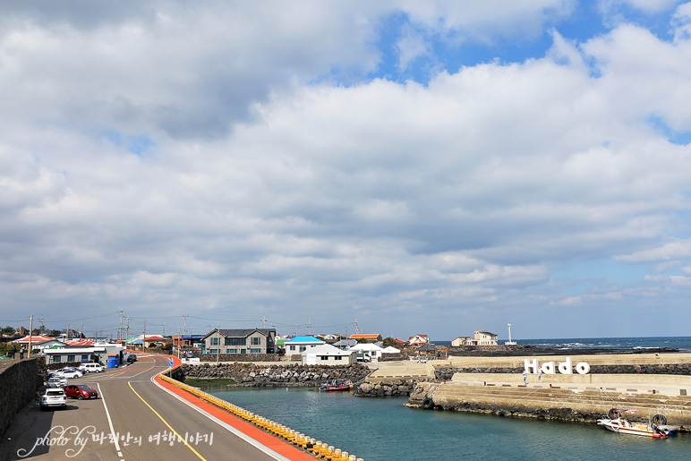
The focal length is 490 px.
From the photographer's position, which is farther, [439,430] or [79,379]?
[79,379]

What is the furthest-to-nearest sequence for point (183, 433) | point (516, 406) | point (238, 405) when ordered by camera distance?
point (238, 405), point (516, 406), point (183, 433)

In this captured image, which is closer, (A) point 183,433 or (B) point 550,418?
(A) point 183,433

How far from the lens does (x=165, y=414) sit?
4438 cm

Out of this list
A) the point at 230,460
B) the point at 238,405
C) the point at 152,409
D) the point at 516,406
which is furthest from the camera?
the point at 238,405

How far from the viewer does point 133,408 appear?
47.3 meters

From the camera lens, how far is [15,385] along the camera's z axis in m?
40.6

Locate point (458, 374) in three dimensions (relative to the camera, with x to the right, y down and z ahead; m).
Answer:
(16.43, 20.91, 70.44)

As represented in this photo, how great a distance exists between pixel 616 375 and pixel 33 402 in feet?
210

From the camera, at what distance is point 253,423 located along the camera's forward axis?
132 ft

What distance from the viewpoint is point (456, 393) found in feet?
208

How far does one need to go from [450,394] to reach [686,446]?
27835 mm

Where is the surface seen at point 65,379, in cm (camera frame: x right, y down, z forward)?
(-4235, 2250, 7350)

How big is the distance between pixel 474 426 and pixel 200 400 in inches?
1184

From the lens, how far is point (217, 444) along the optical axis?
32.6m

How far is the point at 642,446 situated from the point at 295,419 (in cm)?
3513

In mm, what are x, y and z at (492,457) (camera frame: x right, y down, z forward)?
(11887, 18355, 39188)

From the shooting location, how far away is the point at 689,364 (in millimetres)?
66125

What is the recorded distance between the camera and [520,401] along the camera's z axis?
56.3 metres

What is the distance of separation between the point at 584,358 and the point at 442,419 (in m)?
27.4

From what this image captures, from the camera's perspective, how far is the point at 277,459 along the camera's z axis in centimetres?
2869

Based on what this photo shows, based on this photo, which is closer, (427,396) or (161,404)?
(161,404)

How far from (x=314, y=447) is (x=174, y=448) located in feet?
29.7
